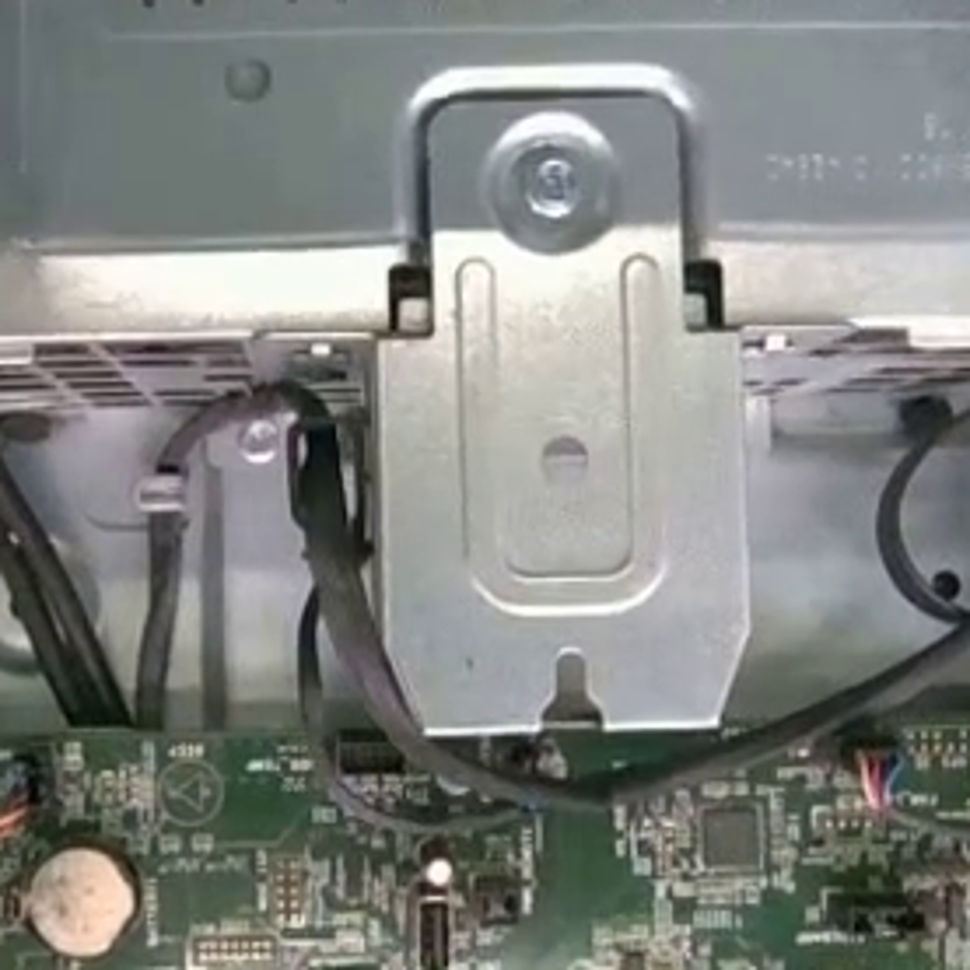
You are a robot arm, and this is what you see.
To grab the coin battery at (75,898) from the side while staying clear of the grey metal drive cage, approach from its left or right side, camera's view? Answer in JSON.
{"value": "left"}
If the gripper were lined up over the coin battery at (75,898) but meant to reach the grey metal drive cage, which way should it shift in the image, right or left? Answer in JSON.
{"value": "right"}
